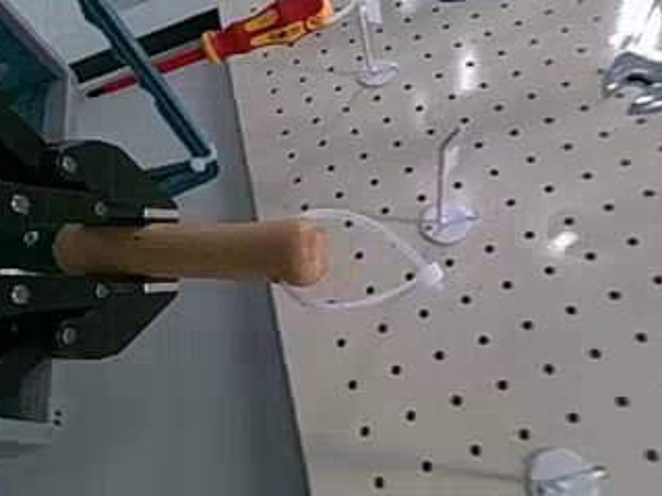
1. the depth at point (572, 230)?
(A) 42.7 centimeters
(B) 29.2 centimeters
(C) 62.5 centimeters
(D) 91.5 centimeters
(B)
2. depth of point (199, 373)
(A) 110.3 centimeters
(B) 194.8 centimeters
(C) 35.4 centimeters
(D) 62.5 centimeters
(C)
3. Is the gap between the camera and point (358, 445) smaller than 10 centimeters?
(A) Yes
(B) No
(B)
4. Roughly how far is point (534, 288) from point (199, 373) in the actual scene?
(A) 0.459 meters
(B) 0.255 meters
(B)
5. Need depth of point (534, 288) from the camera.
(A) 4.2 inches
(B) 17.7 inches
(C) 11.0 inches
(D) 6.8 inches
(C)
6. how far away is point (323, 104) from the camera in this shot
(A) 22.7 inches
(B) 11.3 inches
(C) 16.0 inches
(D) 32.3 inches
(C)
